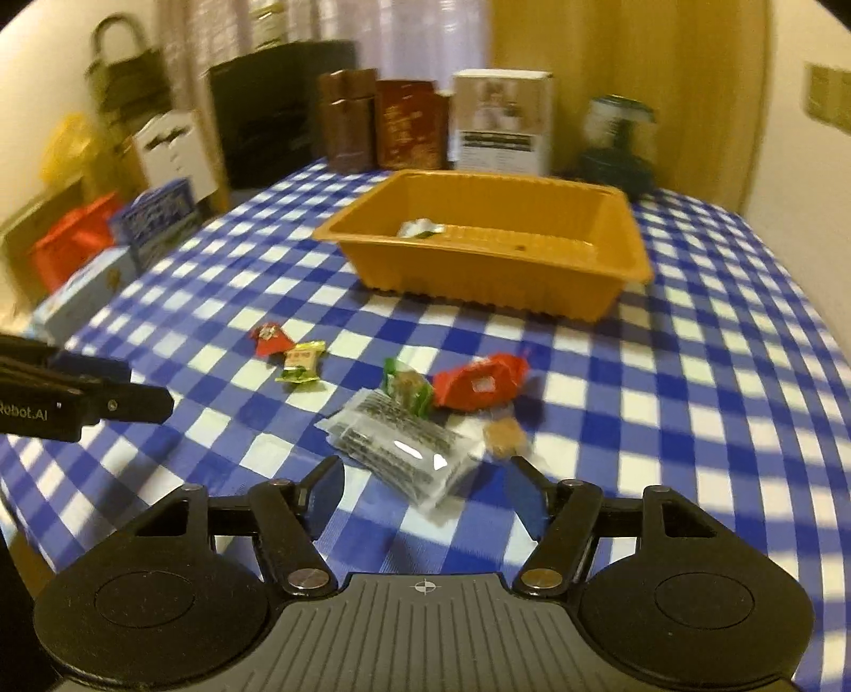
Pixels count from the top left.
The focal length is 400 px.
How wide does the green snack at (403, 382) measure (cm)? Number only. 2.3
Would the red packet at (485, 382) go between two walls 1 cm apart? No
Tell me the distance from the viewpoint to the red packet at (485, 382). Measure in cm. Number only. 23.7
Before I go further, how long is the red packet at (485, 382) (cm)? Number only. 6.0
